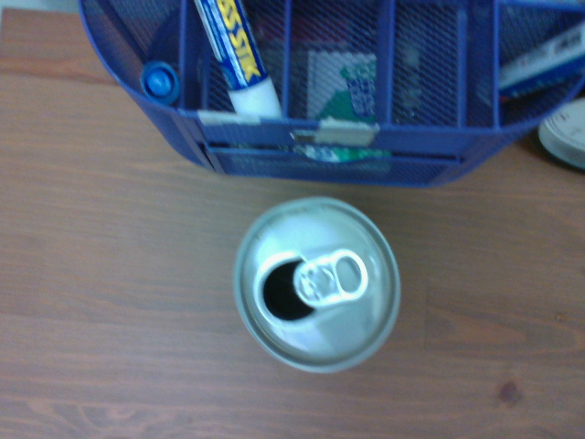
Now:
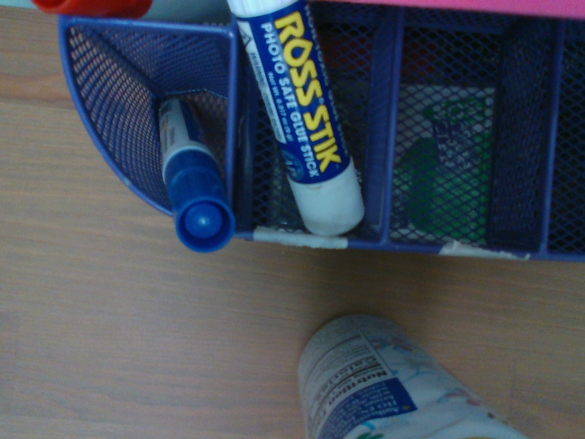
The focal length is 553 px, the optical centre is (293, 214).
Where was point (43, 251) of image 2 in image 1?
[63, 189]
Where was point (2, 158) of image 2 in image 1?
[36, 122]
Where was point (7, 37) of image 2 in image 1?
[44, 35]
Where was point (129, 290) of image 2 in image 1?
[127, 219]
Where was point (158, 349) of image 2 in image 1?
[149, 265]
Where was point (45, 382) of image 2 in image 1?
[61, 291]
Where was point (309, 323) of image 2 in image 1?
hidden
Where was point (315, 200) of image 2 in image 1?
[245, 105]
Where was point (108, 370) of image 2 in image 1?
[110, 281]
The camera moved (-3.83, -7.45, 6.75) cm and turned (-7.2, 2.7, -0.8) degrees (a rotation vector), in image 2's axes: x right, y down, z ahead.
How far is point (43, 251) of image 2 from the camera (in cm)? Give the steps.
In image 1: (63, 189)
Lens distortion: small
Corrected for the turn = (63, 189) rotated by (7.2, -2.7, 0.8) degrees = (29, 114)
Parallax in y = 114 - 251 = -137 px
Pixels from centre = 114 - 214 = -100 px
Depth = (focal length · move down - pixels from centre · move ahead) / parallax = (553 · (-7.45) - (-100) · 6.75) / (-137) = (-4119.85 - (-675)) / (-137) = -3444.85 / (-137) = 25.1 cm
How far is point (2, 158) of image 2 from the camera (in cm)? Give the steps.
In image 1: (36, 122)
Lens distortion: small
Corrected for the turn = (36, 122) rotated by (7.2, -2.7, 0.8) degrees = (-3, 41)
Parallax in y = 41 - 158 = -117 px
Pixels from centre = 41 - 214 = -173 px
Depth = (focal length · move down - pixels from centre · move ahead) / parallax = (553 · (-7.45) - (-173) · 6.75) / (-117) = (-4119.85 - (-1167.75)) / (-117) = -2952.1 / (-117) = 25.2 cm
